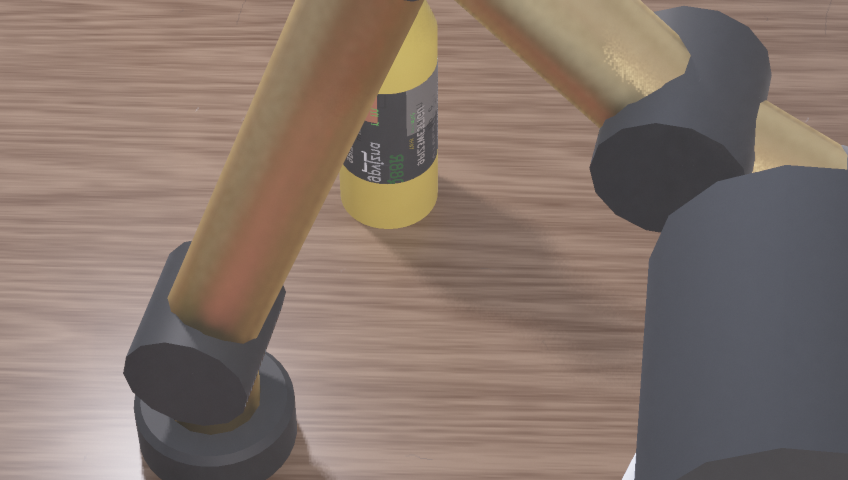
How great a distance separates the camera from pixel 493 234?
1352 mm

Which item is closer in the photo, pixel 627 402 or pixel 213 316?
pixel 213 316

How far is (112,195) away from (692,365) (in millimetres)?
912

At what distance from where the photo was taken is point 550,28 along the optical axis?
0.92 m

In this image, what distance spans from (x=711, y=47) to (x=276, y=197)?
22.6 centimetres

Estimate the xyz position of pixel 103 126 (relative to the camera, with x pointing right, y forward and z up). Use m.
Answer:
(-0.203, 1.415, 0.072)

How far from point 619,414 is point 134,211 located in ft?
1.07

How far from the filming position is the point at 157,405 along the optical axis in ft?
3.88

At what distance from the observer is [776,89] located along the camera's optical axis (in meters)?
1.43

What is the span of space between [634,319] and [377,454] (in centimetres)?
17.8

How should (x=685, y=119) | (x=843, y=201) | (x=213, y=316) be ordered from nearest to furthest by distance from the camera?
(x=843, y=201) → (x=685, y=119) → (x=213, y=316)

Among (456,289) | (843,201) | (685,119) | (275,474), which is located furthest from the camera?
(456,289)

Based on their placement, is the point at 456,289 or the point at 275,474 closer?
the point at 275,474

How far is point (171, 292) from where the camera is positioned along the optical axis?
3.795ft

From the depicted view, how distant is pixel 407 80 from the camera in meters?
1.26

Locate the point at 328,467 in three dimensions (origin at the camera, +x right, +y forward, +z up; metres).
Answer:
(-0.053, 1.238, -0.126)

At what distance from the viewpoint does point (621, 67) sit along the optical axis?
929 mm

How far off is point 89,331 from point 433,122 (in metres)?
0.23

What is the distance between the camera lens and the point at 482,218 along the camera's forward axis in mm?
1361

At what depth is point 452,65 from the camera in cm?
145.0

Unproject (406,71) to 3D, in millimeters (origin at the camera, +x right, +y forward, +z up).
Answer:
(-10, 1260, 95)

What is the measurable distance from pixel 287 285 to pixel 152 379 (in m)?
0.18

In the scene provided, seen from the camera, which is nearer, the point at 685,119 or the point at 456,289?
the point at 685,119
